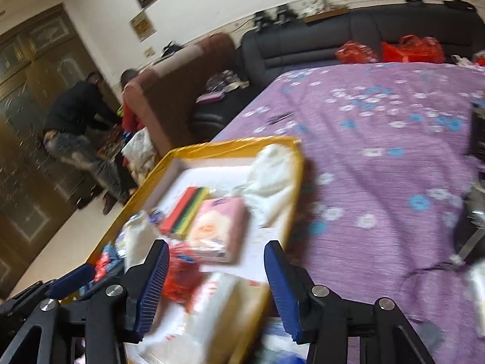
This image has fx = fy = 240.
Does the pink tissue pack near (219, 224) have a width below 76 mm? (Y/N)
Y
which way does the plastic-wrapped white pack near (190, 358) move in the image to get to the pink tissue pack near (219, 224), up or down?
Up
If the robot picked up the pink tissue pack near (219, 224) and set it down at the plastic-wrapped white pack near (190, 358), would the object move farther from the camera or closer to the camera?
Closer
